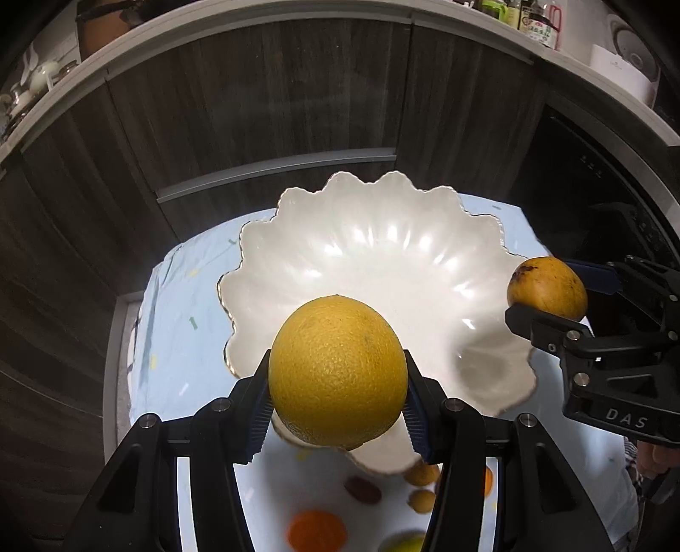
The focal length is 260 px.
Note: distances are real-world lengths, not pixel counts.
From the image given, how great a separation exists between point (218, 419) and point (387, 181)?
279 millimetres

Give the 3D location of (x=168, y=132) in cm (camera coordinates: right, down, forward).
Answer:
(-33.8, -31.4, 37.2)

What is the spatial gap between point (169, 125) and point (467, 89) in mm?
640

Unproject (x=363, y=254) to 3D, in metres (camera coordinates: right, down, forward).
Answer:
(0.030, -0.039, 0.289)

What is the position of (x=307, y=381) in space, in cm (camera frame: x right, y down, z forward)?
(-0.8, 2.7, 7.4)

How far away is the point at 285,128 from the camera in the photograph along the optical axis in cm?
45.0

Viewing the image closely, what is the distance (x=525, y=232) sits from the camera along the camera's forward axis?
309 mm

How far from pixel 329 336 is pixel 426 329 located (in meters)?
0.19

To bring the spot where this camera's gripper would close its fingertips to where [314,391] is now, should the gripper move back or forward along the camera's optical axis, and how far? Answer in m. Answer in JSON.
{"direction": "back", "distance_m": 0.059}

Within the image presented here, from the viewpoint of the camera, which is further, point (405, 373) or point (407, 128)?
point (407, 128)

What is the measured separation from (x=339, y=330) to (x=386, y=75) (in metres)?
0.54

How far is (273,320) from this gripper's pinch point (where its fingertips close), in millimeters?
110

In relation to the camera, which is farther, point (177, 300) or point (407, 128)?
point (407, 128)

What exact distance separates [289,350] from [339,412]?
25 mm

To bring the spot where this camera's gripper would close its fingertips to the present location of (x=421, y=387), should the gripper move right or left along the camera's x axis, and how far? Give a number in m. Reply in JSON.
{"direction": "right", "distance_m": 0.029}

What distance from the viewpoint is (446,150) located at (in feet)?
1.82

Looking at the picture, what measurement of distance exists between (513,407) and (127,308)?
1134 millimetres

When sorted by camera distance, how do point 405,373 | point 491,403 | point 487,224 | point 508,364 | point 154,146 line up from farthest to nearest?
point 154,146 → point 487,224 → point 508,364 → point 491,403 → point 405,373

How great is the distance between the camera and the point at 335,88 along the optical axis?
0.40 meters

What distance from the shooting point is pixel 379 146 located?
20.91 inches

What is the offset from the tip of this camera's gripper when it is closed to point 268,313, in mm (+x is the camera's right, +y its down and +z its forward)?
(-60, -14, 94)

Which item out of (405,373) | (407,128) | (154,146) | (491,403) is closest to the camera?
(405,373)

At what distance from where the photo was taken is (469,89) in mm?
405

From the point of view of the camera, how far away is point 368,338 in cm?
8.1

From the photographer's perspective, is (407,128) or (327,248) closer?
(327,248)

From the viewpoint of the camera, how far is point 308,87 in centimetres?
38.2

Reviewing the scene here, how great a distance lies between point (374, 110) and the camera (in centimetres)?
44.8
